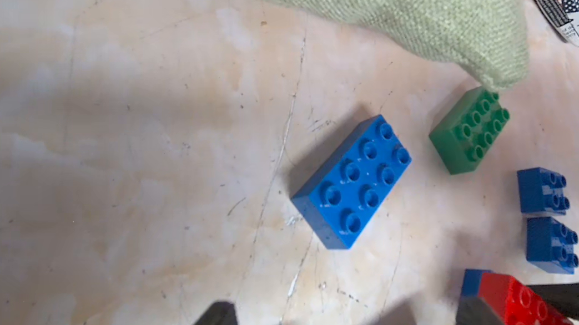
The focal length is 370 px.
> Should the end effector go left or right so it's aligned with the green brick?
right
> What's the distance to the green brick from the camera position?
24.8 cm
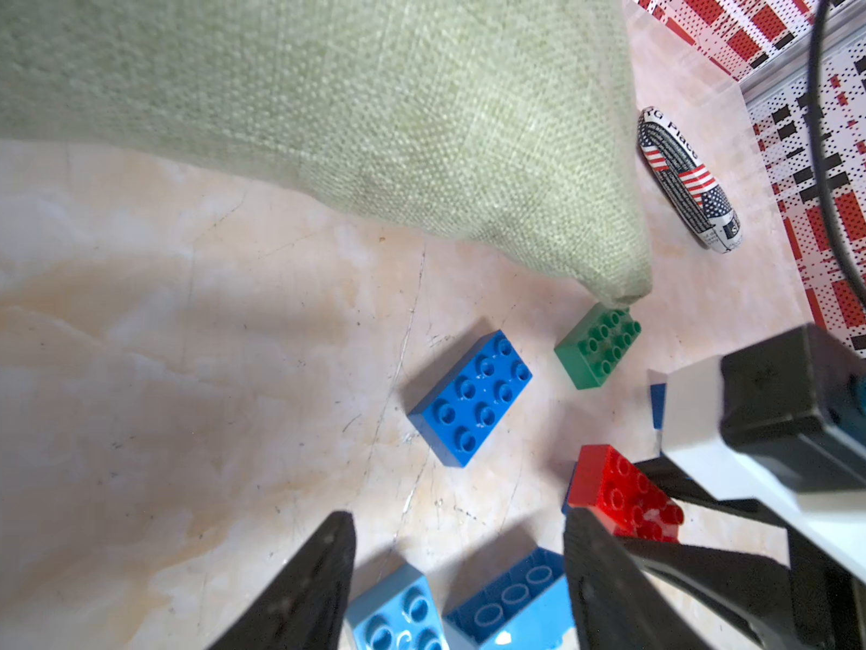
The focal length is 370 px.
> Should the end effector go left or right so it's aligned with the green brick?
right
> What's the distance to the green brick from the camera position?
23.2 cm
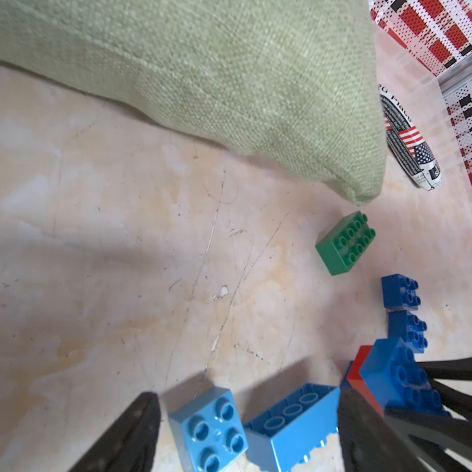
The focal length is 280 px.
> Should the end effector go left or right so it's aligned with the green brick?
right
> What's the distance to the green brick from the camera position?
24.3 cm
